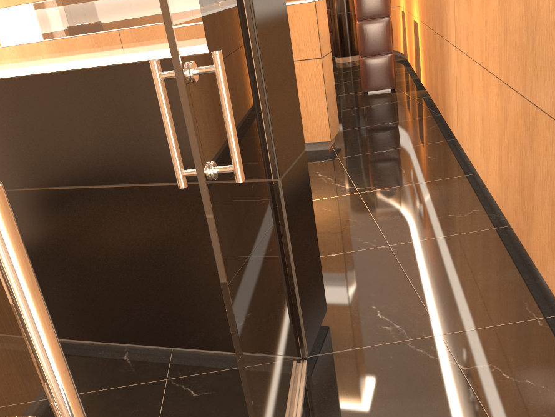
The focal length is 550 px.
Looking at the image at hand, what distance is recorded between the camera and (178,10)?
1235 millimetres

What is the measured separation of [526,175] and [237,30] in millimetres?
1861

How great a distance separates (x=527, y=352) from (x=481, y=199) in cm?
177

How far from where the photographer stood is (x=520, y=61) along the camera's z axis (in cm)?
285

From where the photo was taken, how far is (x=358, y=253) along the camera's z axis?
3.54 meters

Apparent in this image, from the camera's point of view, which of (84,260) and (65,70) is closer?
(65,70)

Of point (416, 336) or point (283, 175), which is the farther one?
point (416, 336)

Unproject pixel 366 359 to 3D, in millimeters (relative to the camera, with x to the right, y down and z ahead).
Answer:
(415, 699, 2563)

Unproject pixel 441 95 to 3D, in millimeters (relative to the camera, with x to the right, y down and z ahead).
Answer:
(1733, -1190, 5877)

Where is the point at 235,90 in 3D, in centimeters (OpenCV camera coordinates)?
(-13, -36, 171)

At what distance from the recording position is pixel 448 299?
292cm

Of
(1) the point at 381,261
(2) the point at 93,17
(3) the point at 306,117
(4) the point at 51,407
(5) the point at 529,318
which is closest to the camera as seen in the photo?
(4) the point at 51,407

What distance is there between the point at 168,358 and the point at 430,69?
5066 mm

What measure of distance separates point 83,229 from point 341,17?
9.31 metres

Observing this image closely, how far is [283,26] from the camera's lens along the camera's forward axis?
2.29 metres

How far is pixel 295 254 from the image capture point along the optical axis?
7.86 feet

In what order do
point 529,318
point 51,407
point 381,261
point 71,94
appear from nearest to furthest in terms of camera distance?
point 51,407 → point 71,94 → point 529,318 → point 381,261

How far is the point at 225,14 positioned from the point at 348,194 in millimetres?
2980

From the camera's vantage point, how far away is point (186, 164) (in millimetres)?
2327

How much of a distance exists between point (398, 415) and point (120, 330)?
4.79 ft

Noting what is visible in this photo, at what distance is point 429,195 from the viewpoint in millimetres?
4239

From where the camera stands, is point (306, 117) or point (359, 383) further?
point (306, 117)

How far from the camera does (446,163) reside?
4.84 m
